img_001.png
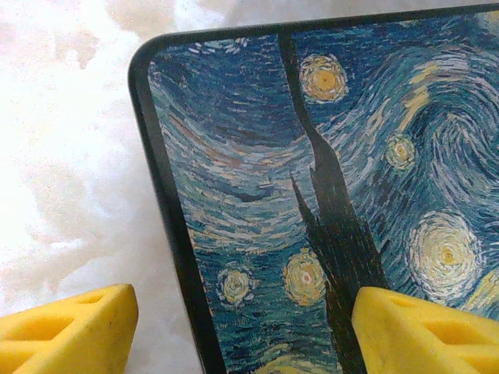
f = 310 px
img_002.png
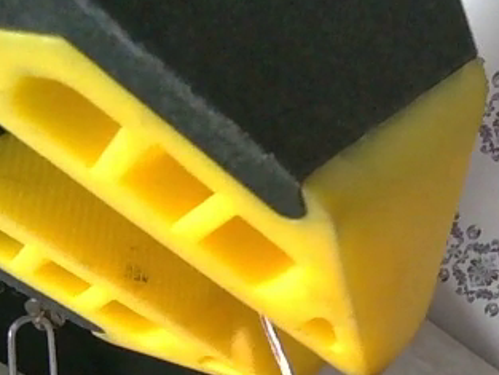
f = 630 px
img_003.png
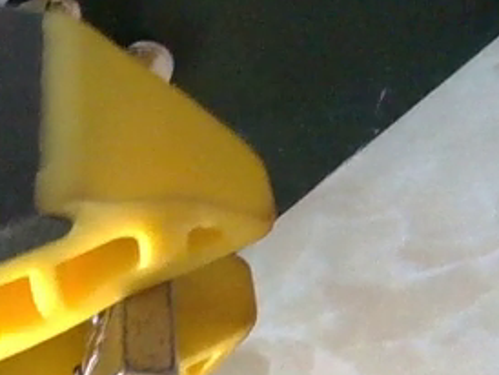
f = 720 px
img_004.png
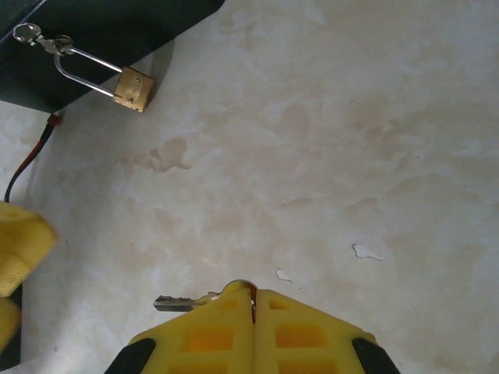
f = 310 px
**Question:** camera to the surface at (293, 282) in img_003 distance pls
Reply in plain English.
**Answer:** Around 0.171 m.

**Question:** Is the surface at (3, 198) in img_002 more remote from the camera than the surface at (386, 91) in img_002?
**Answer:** yes

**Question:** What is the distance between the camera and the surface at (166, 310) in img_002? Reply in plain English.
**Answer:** Close to 0.092 m.

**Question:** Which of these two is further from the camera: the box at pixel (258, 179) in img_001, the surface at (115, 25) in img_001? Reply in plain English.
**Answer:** The surface at (115, 25) in img_001 is more distant.

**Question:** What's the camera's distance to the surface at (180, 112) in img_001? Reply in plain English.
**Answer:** 0.087 m, roughly.

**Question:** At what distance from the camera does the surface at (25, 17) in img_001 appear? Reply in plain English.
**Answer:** 0.156 m, roughly.

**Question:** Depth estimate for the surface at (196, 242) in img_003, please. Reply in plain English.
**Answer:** Maybe 0.095 m.

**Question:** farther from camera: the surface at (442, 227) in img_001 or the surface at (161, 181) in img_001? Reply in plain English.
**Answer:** The surface at (442, 227) in img_001.

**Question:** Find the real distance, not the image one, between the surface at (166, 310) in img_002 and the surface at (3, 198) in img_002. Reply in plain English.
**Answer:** Roughly 0.026 m in a straight line.

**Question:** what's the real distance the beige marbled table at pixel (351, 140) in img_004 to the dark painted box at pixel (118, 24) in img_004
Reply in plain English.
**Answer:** 0.187 m

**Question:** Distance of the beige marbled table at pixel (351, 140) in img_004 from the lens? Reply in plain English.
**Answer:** About 0.179 m.

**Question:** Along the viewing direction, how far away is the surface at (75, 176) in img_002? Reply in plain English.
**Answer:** Somewhere near 0.067 m.

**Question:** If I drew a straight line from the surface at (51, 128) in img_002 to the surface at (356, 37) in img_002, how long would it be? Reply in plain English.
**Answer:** 0.031 m

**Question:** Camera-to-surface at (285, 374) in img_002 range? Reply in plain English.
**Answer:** That's 0.093 m.

